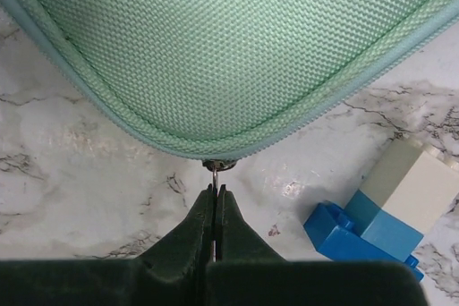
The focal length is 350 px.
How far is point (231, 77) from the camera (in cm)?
10.5
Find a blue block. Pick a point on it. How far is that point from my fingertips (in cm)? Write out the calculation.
Where the fingertips would meet: at (218, 199), depth: about 14.9 cm
Blue block: at (384, 231), depth: about 19.1 cm
Forward = object depth - fingertip depth = 19.1 - 14.9 = 4.2 cm
Right of the fingertips: about 8.9 cm
Down from the fingertips: about 2.3 cm
Distance = sqrt(forward^2 + right^2 + down^2) = sqrt(4.2^2 + 8.9^2 + 2.3^2) = 10.1 cm
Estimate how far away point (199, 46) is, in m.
0.102
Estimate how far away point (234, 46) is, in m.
0.102
